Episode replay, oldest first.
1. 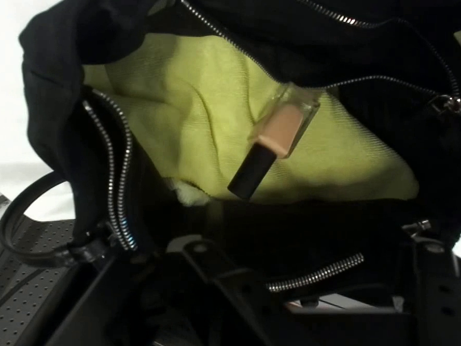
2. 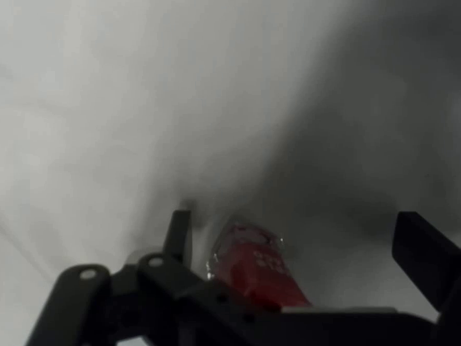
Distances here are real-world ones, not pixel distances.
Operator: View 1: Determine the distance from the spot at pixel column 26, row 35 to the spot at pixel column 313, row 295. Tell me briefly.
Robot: My estimate is 7.9 inches.
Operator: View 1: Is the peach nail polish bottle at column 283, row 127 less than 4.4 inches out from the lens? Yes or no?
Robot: No
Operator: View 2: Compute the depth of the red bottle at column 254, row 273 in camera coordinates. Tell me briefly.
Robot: Depth: 5.1 inches.
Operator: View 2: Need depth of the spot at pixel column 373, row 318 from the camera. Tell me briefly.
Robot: 3.7 inches.
